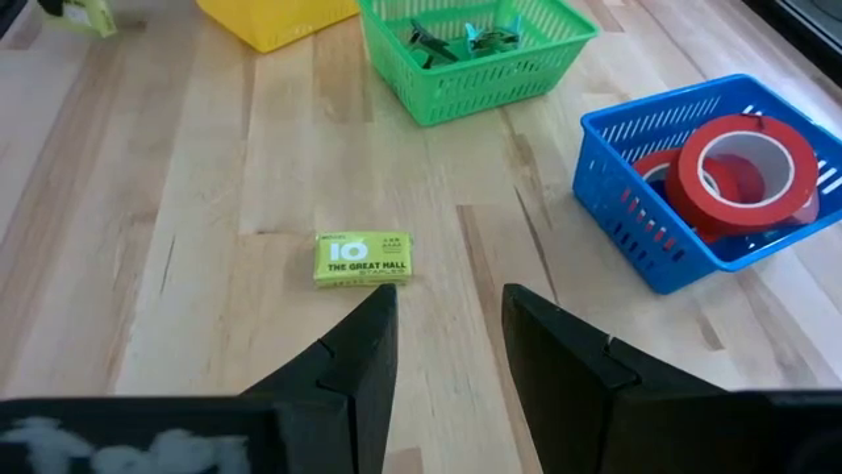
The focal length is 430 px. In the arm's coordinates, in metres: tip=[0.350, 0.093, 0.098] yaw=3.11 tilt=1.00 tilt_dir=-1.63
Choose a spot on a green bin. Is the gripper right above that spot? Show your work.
Green bin: at (449, 91)
Spot straight below the gripper: (432, 421)
Gap right in the image ~ 0.012 m
Gap up in the image ~ 0.202 m
Image right, in the arm's axes = (cos(yaw), sin(yaw)) = (cos(3.11), sin(3.11)) = (-1.000, 0.032)
Image up, in the arm's axes = (-sin(yaw), cos(yaw)) = (-0.032, -1.000)
Move = gap right * image right + gap up * image up = 0.012 * (-1.000, 0.032) + 0.202 * (-0.032, -1.000) = (-0.018, -0.202) m
Goal = tip + move = (0.350, 0.093) + (-0.018, -0.202) = (0.332, -0.109) m
Length of the move = sqrt((-0.018)**2 + (-0.202)**2) = 0.203 m
Lined up (within 0.02 m)? 0.203 >= 0.02, so no
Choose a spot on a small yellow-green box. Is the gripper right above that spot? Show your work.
Small yellow-green box: at (361, 257)
Spot straight below the gripper: (432, 421)
Gap right in the image ~ -0.039 m
Gap up in the image ~ 0.079 m
Image right, in the arm's axes = (cos(yaw), sin(yaw)) = (cos(3.11), sin(3.11)) = (-1.000, 0.032)
Image up, in the arm's axes = (-sin(yaw), cos(yaw)) = (-0.032, -1.000)
Move = gap right * image right + gap up * image up = -0.039 * (-1.000, 0.032) + 0.079 * (-0.032, -1.000) = (0.036, -0.080) m
Goal = tip + move = (0.350, 0.093) + (0.036, -0.080) = (0.386, 0.013) m
Length of the move = sqrt(0.036**2 + (-0.080)**2) = 0.088 m
Lined up (within 0.02 m)? 0.088 >= 0.02, so no
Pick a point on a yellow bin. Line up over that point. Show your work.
Yellow bin: at (270, 21)
Spot straight below the gripper: (432, 421)
Gap right in the image ~ -0.123 m
Gap up in the image ~ 0.277 m
Image right, in the arm's axes = (cos(yaw), sin(yaw)) = (cos(3.11), sin(3.11)) = (-1.000, 0.032)
Image up, in the arm's axes = (-sin(yaw), cos(yaw)) = (-0.032, -1.000)
Move = gap right * image right + gap up * image up = -0.123 * (-1.000, 0.032) + 0.277 * (-0.032, -1.000) = (0.114, -0.281) m
Goal = tip + move = (0.350, 0.093) + (0.114, -0.281) = (0.464, -0.188) m
Length of the move = sqrt(0.114**2 + (-0.281)**2) = 0.303 m
Already lined up (within 0.02 m)? 0.303 >= 0.02, so no
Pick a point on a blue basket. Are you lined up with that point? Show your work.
Blue basket: at (647, 125)
Spot straight below the gripper: (432, 421)
Gap right in the image ~ 0.143 m
Gap up in the image ~ 0.178 m
Image right, in the arm's axes = (cos(yaw), sin(yaw)) = (cos(3.11), sin(3.11)) = (-1.000, 0.032)
Image up, in the arm's axes = (-sin(yaw), cos(yaw)) = (-0.032, -1.000)
Move = gap right * image right + gap up * image up = 0.143 * (-1.000, 0.032) + 0.178 * (-0.032, -1.000) = (-0.149, -0.173) m
Goal = tip + move = (0.350, 0.093) + (-0.149, -0.173) = (0.201, -0.080) m
Length of the move = sqrt((-0.149)**2 + (-0.173)**2) = 0.228 m
Lined up (within 0.02 m)? 0.228 >= 0.02, so no
